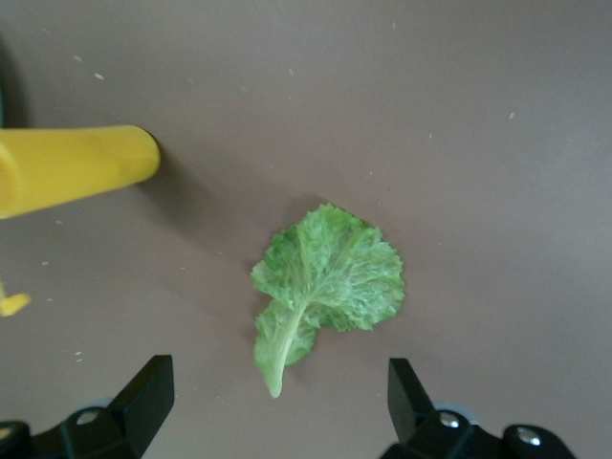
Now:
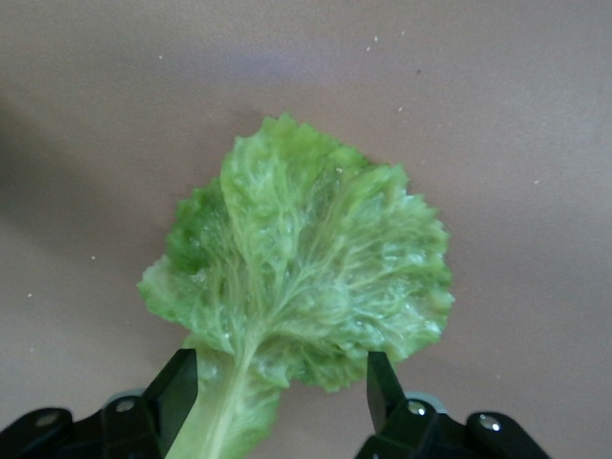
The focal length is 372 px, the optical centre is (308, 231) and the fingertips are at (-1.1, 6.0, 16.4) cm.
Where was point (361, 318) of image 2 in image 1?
[357, 300]
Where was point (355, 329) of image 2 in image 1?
[353, 305]
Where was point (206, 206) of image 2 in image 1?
[286, 238]
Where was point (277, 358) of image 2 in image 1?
[314, 314]
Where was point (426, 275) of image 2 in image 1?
[391, 282]
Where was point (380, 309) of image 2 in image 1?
[366, 296]
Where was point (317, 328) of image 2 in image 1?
[335, 301]
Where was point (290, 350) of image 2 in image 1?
[321, 310]
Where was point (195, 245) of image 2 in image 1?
[278, 256]
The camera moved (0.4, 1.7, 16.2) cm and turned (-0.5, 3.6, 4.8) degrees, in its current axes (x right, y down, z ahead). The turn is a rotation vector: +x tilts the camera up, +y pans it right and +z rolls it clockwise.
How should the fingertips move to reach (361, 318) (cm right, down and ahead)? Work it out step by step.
Same point in image 1: (357, 300)
Lens distortion: small
Corrected for the turn = (357, 300) rotated by (0.5, -3.6, -4.8) degrees = (339, 293)
Disparity in y = 293 - 318 = -25 px
Pixels from centre = 293 - 231 = 62 px
Depth = (focal length * move down - pixels from centre * move ahead) / disparity = (372 * 1.7 - 62 * 16.2) / (-25) = (632.4 - 1004.4) / (-25) = -372 / (-25) = 14.9 cm
Right of the camera = (x - centre x) * depth / focal length = (361 - 308) * 14.9 / 372 = 2.1 cm
Down from the camera = (y - centre y) * depth / focal length = (318 - 231) * 14.9 / 372 = 3.5 cm
Offset = (right, down, depth) - fingertips = (2.1, 3.5, 14.9) - (-1.1, 6.0, 16.4) = (3.2, -2.5, -1.5) cm
Between the fingers? no
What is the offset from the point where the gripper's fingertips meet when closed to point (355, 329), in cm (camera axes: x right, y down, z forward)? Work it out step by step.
Same point in image 1: (353, 305)
Lens distortion: small
Corrected for the turn = (353, 305) rotated by (0.5, -3.6, -4.8) degrees = (335, 298)
Disparity in y = 298 - 329 = -31 px
Pixels from centre = 298 - 231 = 67 px
Depth = (focal length * move down - pixels from centre * move ahead) / disparity = (372 * 1.7 - 67 * 16.2) / (-31) = (632.4 - 1085.4) / (-31) = -453 / (-31) = 14.6 cm
Right of the camera = (x - centre x) * depth / focal length = (355 - 308) * 14.6 / 372 = 1.8 cm
Down from the camera = (y - centre y) * depth / focal length = (329 - 231) * 14.6 / 372 = 3.8 cm
Offset = (right, down, depth) - fingertips = (1.8, 3.8, 14.6) - (-1.1, 6.0, 16.4) = (2.9, -2.2, -1.8) cm
Between the fingers? no
